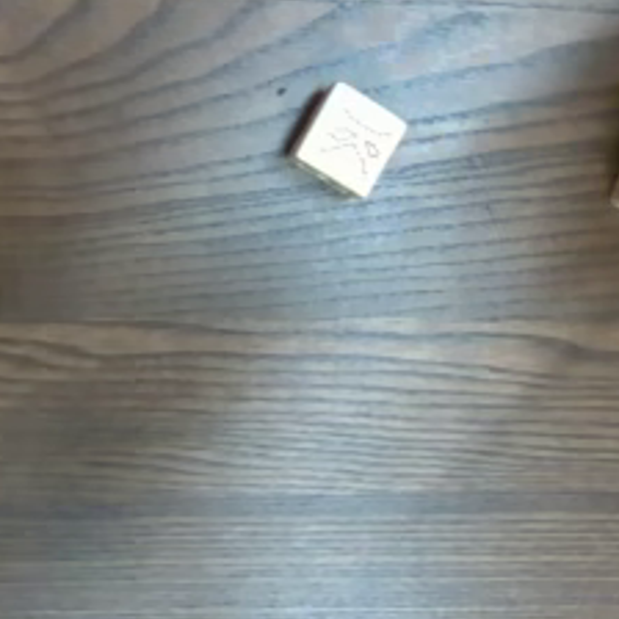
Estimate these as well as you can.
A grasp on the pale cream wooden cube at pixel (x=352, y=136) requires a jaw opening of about 2.9 centimeters.
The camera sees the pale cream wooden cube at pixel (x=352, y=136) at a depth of 31.5 centimeters.
